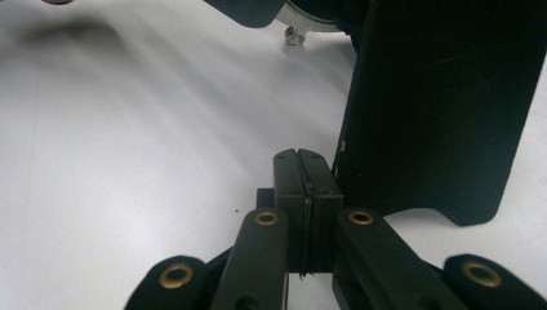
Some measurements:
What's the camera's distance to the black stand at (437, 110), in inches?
3.9 inches.
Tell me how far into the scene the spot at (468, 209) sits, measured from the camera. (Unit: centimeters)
11.0 centimeters.
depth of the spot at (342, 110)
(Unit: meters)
0.140 meters.
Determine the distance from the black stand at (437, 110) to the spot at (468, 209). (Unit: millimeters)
44 millimeters.
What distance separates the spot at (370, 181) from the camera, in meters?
0.088 meters.
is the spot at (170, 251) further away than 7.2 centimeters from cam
Yep.
